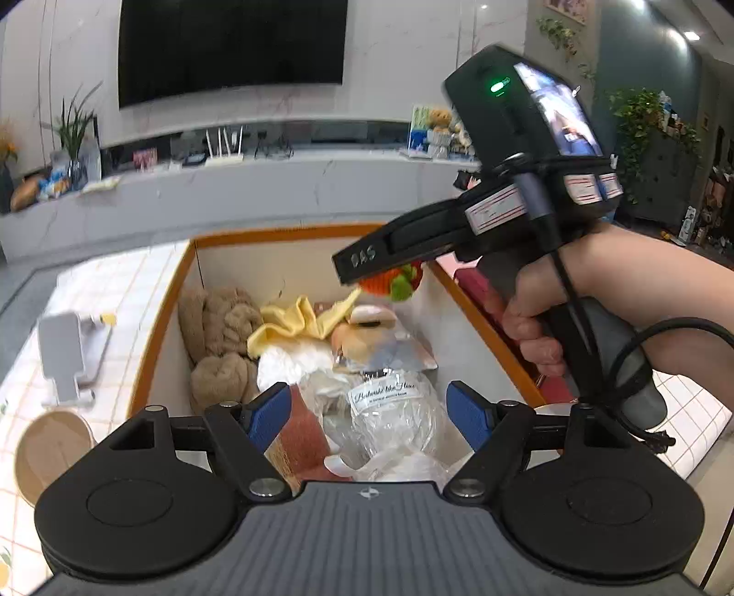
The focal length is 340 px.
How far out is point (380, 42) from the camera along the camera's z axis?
55.95 inches

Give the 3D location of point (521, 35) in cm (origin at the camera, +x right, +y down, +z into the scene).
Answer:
(96.2, -170.2, 148.2)

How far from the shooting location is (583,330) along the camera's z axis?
11.8 cm

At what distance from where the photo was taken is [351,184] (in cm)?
162.5

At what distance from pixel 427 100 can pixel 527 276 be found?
1.946m

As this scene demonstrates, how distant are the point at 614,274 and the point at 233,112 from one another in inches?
73.30

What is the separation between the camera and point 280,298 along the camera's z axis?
0.345 meters

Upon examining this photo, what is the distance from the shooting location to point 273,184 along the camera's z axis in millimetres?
1525

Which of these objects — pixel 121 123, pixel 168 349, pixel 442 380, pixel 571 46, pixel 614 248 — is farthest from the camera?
pixel 571 46

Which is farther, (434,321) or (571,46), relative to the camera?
(571,46)

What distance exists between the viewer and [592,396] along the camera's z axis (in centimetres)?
12.6

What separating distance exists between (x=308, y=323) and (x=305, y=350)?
27 mm

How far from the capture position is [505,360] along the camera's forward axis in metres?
0.184

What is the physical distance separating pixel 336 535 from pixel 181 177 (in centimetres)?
171.3

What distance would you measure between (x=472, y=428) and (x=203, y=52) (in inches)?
72.09

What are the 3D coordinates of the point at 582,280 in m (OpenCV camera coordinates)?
(0.083, -0.010, 0.114)

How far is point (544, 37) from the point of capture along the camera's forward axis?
59.24 inches

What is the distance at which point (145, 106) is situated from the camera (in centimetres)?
128.3

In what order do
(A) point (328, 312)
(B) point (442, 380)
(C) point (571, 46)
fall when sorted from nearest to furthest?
(B) point (442, 380) → (A) point (328, 312) → (C) point (571, 46)

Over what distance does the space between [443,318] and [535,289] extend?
0.130 m

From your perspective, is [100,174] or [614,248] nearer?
[614,248]

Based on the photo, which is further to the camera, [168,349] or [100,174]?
[100,174]

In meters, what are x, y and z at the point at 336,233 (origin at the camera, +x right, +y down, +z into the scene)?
(-0.030, -0.069, 0.322)
